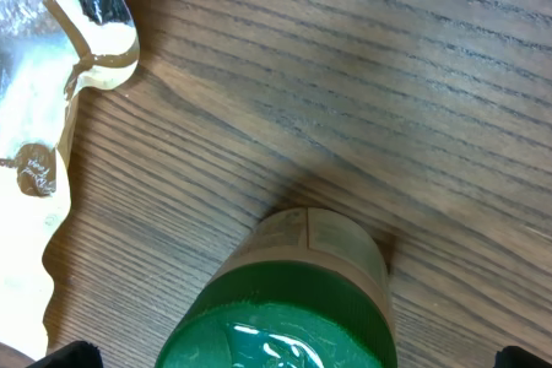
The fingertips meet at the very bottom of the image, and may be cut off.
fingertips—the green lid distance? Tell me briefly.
About 0.7 centimeters from the green lid.
